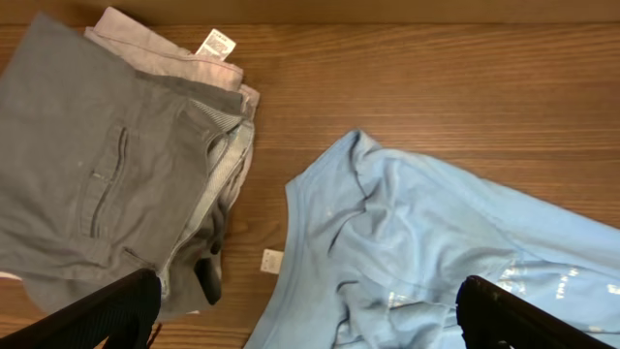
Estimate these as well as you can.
### Is the gripper going to be short of the light blue T-shirt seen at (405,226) even after moving 40 cm in the direction it points? Return a boolean.
False

### Which side would I find the white tag seen at (218,45) on relative to my fingers, left or right?
Left.

### For alignment with the light blue T-shirt, would you move the gripper left or right?
Right.

### How much more forward travel do the fingers need to be level with the white tag seen at (218,45), in centimetres?
36.7 cm.

